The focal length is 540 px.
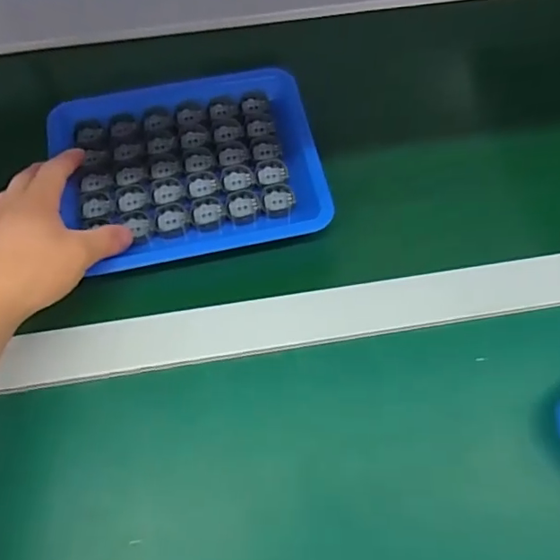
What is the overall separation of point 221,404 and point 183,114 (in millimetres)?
258

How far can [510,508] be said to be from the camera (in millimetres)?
347

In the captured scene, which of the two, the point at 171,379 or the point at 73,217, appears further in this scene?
the point at 73,217

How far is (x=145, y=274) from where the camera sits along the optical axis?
40.4 centimetres

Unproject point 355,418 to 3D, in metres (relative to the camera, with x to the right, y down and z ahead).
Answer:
(0.055, 0.102, 0.394)

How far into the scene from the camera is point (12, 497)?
350 millimetres

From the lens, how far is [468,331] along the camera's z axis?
0.398 m

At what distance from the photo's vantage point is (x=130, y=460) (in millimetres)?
367

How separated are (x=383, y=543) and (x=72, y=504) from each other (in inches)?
8.23

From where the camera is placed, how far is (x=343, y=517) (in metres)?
0.376

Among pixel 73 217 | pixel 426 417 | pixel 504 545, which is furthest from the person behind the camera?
pixel 73 217

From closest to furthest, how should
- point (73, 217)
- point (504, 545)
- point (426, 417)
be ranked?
point (504, 545), point (426, 417), point (73, 217)

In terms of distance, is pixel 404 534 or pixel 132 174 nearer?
pixel 404 534

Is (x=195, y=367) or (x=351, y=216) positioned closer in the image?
(x=195, y=367)

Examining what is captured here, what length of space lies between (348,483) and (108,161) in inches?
12.69

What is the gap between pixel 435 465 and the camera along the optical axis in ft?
1.215

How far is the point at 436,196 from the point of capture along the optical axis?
471 millimetres

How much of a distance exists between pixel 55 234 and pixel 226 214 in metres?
0.138

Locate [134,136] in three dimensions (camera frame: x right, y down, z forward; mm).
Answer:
(-126, -125, 466)

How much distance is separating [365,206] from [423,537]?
257 mm

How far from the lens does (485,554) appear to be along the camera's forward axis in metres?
0.342

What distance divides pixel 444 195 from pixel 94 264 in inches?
11.76

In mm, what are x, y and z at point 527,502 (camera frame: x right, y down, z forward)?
(160, 144, 347)
